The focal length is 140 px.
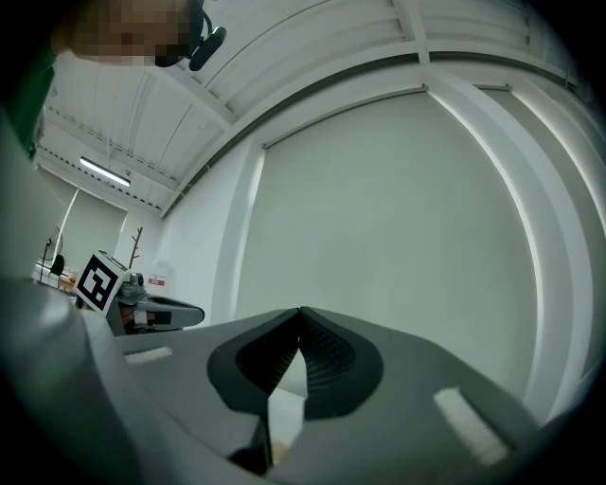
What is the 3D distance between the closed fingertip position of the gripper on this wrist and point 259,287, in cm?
76.7

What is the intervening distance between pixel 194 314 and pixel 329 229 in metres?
0.620

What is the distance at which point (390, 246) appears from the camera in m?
0.519

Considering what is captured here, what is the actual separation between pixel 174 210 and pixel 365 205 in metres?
3.835

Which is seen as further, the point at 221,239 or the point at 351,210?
the point at 221,239

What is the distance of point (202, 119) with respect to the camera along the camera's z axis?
1299mm

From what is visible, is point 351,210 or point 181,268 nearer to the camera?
point 351,210

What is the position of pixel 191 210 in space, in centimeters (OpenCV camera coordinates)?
(-147.5, -38.5, 164.0)

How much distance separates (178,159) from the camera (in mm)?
1853

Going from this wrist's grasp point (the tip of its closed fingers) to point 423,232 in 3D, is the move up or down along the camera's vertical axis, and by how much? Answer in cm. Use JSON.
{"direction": "up", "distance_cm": 8.0}

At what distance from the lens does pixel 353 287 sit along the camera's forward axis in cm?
54.3

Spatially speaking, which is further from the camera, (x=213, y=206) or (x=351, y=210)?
(x=213, y=206)

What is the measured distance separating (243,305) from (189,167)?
2701 mm

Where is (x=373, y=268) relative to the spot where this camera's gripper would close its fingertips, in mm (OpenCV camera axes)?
(295, 63, 421)

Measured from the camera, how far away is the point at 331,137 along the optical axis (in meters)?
0.934

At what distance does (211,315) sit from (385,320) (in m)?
0.937

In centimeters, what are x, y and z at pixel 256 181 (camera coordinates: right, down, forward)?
(-41.4, -53.3, 123.4)

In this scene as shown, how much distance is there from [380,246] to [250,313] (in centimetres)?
78.2

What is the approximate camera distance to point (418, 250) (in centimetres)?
45.8

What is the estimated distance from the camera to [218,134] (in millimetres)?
1544

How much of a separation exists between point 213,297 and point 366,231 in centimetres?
95.0

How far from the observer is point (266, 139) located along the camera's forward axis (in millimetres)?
1383

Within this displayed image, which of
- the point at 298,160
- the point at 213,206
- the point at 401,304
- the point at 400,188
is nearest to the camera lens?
the point at 401,304

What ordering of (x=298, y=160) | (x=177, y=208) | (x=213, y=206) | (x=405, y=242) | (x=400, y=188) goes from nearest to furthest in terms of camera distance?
1. (x=405, y=242)
2. (x=400, y=188)
3. (x=298, y=160)
4. (x=213, y=206)
5. (x=177, y=208)

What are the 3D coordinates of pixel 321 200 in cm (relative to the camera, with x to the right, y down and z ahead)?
(11.4, -21.8, 77.9)

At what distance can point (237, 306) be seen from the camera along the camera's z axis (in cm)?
85.2

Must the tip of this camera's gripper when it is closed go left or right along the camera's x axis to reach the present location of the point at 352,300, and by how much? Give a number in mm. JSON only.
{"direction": "right", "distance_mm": 212}
